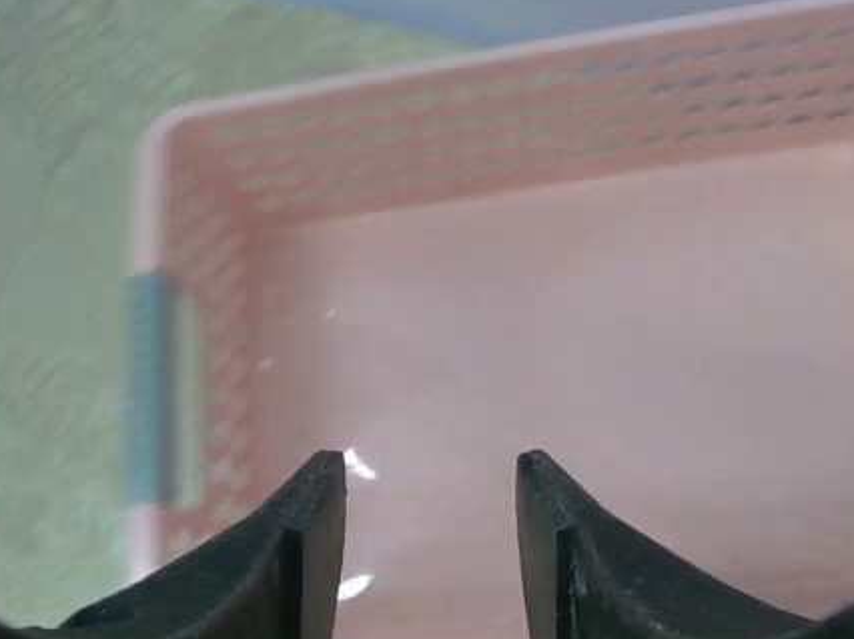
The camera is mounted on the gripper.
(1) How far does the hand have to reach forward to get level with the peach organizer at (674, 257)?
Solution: Around 7 in
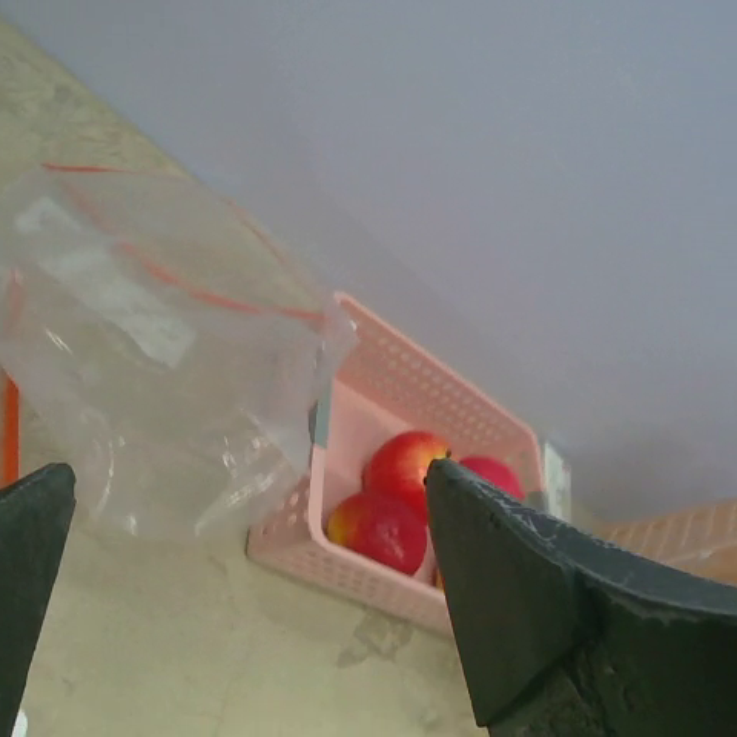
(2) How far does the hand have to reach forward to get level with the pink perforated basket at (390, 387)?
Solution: Around 11 in
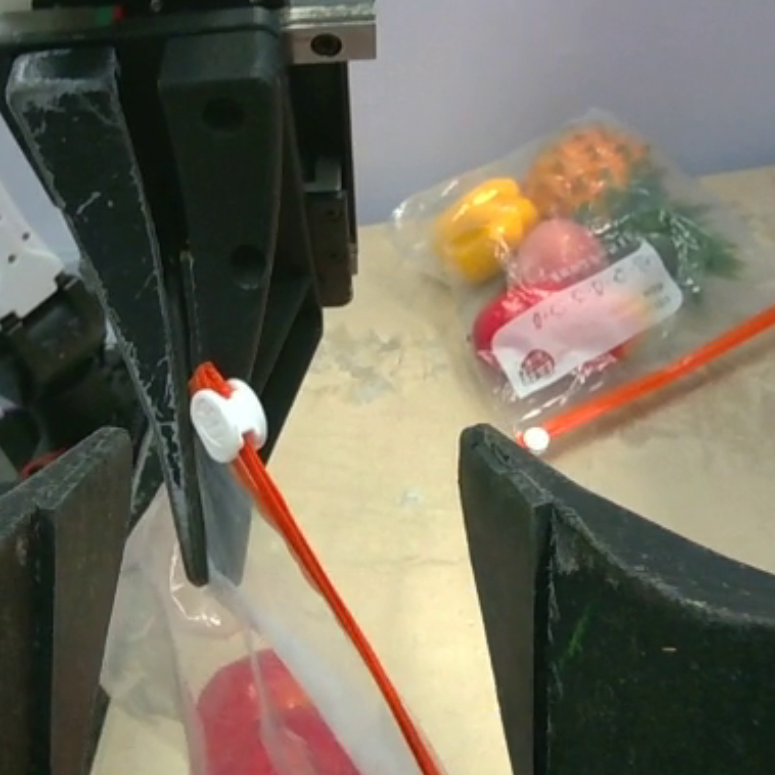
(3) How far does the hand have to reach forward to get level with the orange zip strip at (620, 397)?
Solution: Around 9 in
